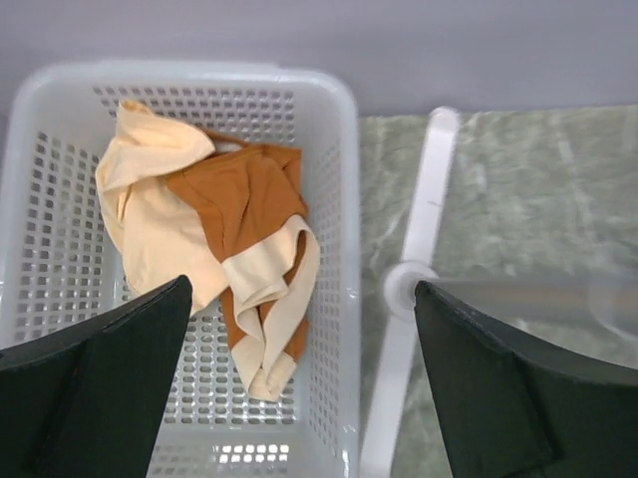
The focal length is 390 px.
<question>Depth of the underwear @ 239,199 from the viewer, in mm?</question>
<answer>The underwear @ 239,199 sits about 329 millimeters away.</answer>
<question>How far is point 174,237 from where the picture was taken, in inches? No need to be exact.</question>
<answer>About 13 inches from the camera.</answer>
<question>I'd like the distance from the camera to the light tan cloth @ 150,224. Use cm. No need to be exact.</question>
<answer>Estimated at 32 centimeters.</answer>
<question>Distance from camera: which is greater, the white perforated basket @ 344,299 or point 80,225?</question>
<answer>The farther one is point 80,225.</answer>
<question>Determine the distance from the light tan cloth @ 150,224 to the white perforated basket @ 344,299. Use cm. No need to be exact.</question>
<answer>It's about 17 centimeters.</answer>
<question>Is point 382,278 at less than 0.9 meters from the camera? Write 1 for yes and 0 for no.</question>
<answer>1</answer>
